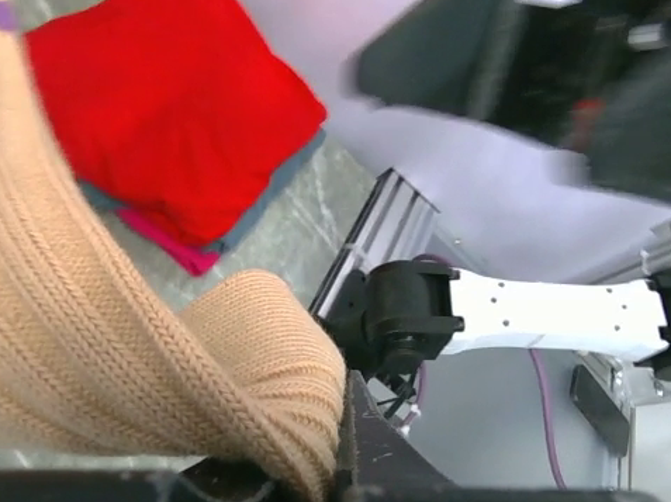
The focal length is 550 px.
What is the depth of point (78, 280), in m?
0.083
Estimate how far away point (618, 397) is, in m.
0.895
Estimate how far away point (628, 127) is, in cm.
12.1
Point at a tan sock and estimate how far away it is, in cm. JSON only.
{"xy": [44, 345], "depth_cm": 8.5}
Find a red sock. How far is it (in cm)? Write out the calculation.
Position in the image: (176, 113)
Edges: (93, 7), (251, 205)
Apparent span = sqrt((251 - 93)**2 + (205 - 7)**2) = 253 px
True span ~ 22.2 cm
Depth = focal length * true span / apparent span = 550 * 22.2 / 253 = 48.3 cm
